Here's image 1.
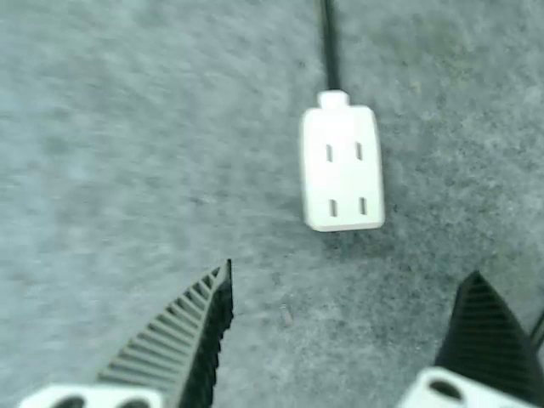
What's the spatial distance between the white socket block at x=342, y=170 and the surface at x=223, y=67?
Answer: 72mm
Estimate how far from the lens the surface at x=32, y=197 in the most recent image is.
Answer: 174mm
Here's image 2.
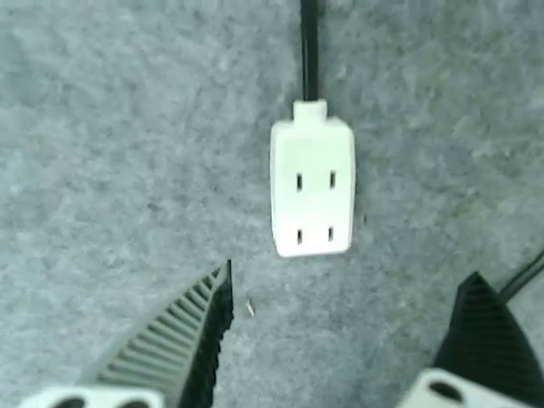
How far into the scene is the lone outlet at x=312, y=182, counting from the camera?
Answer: 137mm
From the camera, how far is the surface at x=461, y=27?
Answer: 139mm
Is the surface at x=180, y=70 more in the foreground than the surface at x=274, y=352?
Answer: yes
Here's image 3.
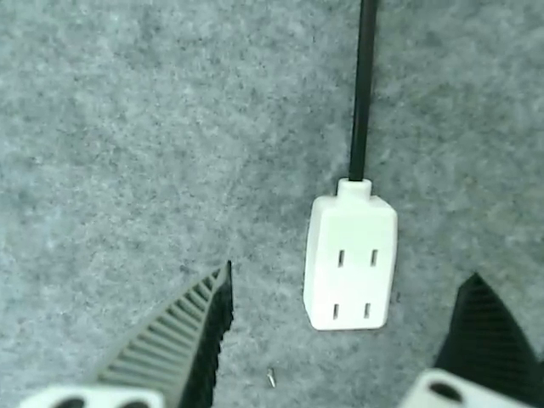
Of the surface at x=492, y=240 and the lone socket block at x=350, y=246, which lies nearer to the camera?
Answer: the lone socket block at x=350, y=246
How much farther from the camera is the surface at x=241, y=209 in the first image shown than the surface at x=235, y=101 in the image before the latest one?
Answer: 30mm
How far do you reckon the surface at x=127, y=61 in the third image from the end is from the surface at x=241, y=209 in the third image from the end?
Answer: 84mm
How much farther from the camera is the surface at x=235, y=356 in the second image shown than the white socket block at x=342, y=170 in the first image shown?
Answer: 40mm
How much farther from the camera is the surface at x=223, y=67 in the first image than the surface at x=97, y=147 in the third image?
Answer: 31mm
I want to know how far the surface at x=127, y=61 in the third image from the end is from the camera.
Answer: 173mm
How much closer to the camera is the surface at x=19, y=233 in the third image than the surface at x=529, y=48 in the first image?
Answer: 24mm
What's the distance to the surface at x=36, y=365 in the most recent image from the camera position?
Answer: 167mm
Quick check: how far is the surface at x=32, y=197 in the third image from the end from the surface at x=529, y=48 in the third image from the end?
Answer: 235mm
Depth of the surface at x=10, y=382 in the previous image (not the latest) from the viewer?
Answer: 194mm
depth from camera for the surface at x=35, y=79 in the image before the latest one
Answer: 138mm
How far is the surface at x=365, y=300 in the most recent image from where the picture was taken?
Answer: 143mm
